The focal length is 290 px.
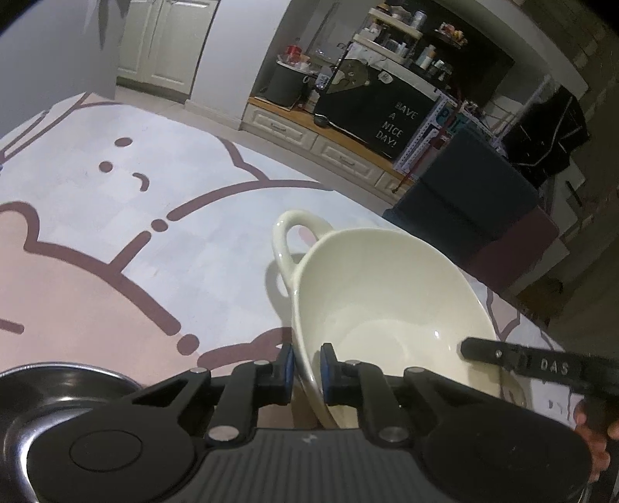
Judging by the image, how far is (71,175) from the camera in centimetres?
18.1

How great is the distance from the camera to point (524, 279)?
1966 mm

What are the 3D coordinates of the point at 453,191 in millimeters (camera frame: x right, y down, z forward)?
(487, -305, 845)

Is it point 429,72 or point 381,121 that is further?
point 381,121

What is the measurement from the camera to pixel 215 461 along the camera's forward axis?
0.049 m

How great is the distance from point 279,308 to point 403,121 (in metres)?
1.750

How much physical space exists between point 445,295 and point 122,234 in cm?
25.8

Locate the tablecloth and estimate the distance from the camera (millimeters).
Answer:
(116, 232), 178 millimeters

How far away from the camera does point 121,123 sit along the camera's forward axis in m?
0.241

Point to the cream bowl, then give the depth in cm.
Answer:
[387, 302], 22.2 cm

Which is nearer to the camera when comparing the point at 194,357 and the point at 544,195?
the point at 194,357

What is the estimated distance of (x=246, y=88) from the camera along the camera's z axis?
1498mm

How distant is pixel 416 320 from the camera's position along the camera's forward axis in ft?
0.736

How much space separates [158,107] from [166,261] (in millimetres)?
2059

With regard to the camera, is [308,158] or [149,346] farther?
[308,158]

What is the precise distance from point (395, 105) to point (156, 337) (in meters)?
1.805

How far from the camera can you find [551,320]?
2176 millimetres

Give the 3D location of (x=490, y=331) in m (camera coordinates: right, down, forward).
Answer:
(0.147, 0.039, 0.197)

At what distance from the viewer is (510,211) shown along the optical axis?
2.598ft
